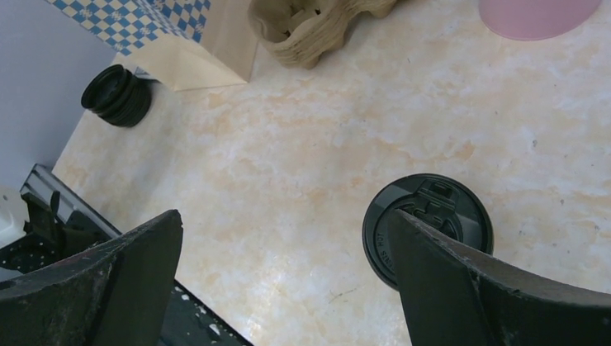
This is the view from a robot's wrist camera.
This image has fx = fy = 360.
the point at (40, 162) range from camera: 71.0 cm.
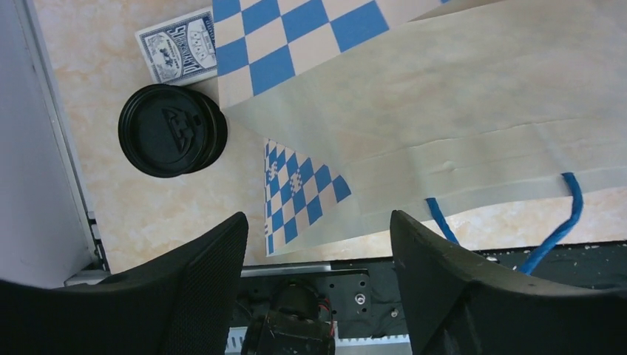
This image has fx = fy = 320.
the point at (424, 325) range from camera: 9.9 cm.
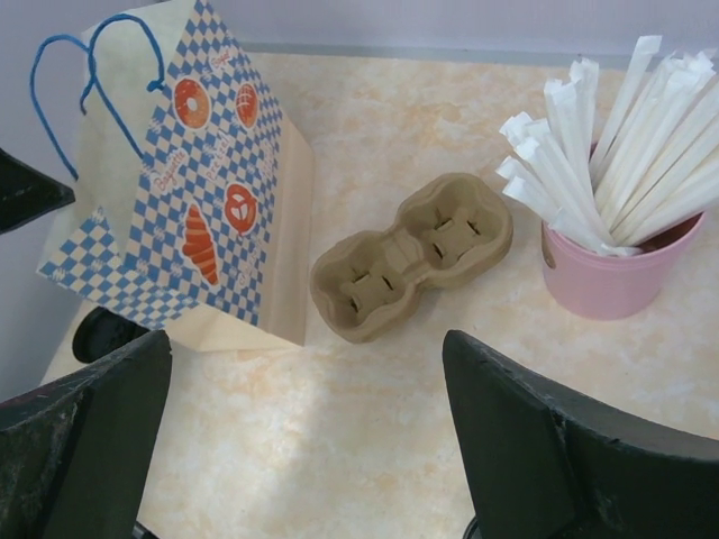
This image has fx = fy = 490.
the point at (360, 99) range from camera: 69.8 cm.
